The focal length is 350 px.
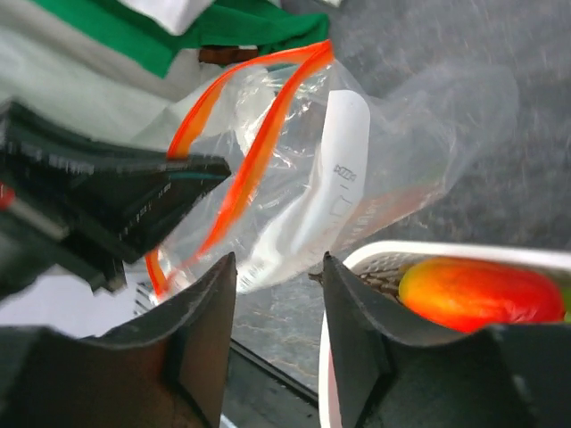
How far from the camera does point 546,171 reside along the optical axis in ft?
0.979

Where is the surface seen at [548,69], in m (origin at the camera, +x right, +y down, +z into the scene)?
(0.231, -0.127, 0.302)

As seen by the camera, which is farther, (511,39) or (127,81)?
(127,81)

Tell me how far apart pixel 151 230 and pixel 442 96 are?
320 millimetres

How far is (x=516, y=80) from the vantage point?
1.044ft

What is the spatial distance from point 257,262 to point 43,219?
0.105 meters

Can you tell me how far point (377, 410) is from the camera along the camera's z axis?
66 mm

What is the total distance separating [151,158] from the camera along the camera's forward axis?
0.206 m

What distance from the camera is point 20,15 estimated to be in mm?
424

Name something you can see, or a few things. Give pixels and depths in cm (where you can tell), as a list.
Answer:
- zipper strip (260,144): 15.5 cm
- bag (406,134)

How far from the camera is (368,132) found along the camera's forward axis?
163 millimetres

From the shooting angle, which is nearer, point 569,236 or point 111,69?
point 569,236

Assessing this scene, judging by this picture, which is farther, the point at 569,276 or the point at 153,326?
the point at 569,276

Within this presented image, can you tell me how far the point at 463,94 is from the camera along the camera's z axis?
0.351 m

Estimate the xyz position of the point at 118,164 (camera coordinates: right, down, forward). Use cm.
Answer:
(-9.1, -2.8, 19.0)

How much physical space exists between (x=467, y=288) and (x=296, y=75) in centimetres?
18.7

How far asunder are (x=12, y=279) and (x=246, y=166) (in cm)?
14.1

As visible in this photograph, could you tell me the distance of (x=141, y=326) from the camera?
0.248 feet
